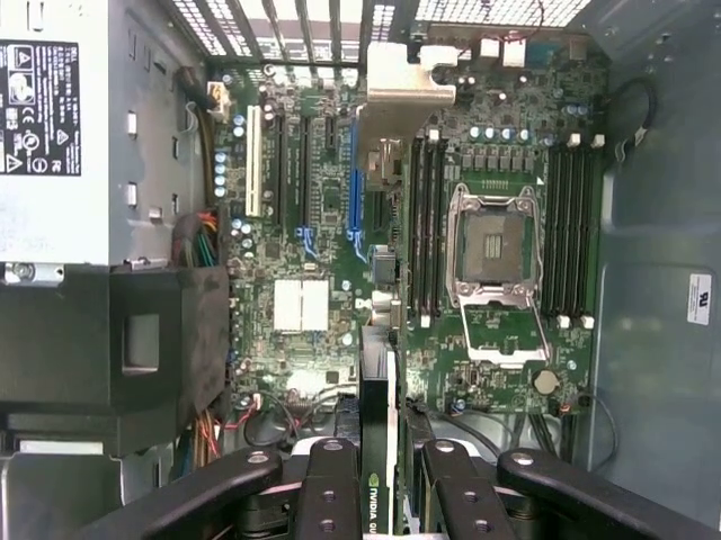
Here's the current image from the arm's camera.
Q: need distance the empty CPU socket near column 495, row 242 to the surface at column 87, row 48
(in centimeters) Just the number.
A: 30.2
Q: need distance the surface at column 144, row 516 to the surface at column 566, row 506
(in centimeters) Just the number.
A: 7.9
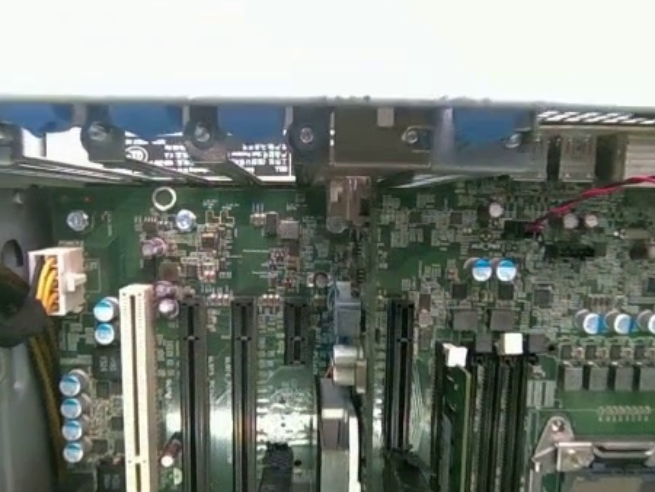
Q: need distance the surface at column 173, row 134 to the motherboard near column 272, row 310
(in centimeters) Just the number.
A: 12.4
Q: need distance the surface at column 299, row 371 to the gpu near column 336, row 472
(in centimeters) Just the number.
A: 7.2
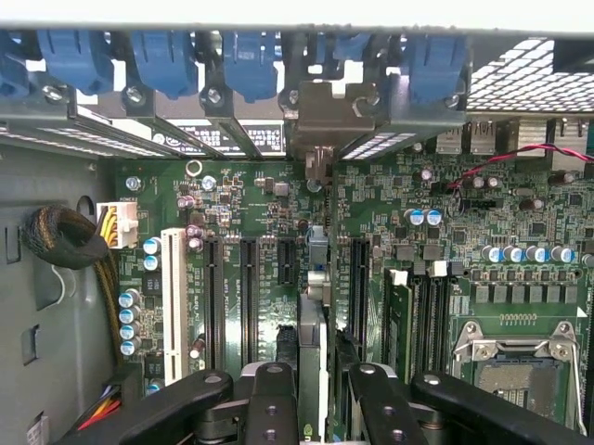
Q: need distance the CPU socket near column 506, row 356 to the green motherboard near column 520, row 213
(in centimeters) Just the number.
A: 8.4
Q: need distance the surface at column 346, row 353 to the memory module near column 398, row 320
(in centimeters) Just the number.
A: 6.4
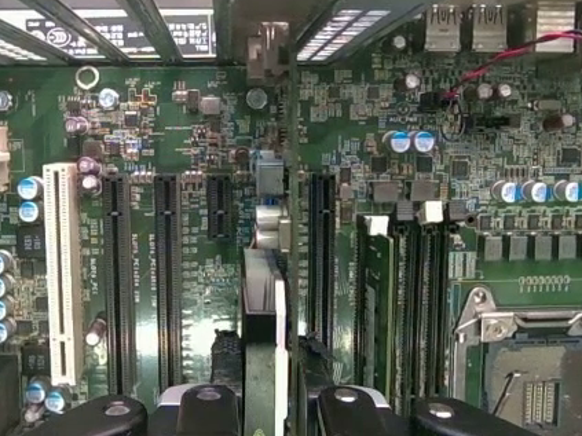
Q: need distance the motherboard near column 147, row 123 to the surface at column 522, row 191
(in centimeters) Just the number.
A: 15.5
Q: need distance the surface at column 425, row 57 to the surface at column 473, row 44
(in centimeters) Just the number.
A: 1.9
